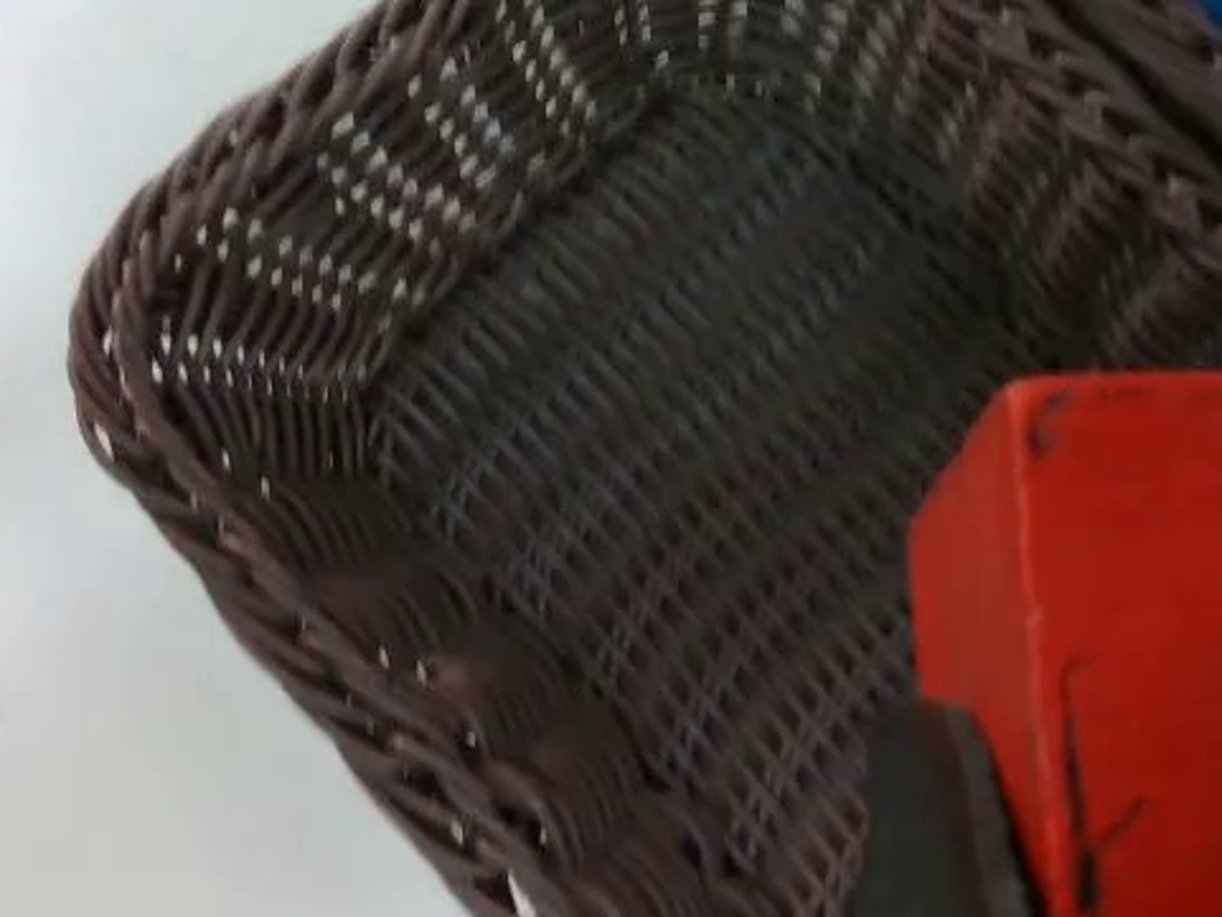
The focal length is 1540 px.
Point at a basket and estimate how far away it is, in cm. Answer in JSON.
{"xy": [534, 359], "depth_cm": 34.1}
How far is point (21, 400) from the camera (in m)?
0.351
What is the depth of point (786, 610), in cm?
32.9
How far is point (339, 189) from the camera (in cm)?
31.7
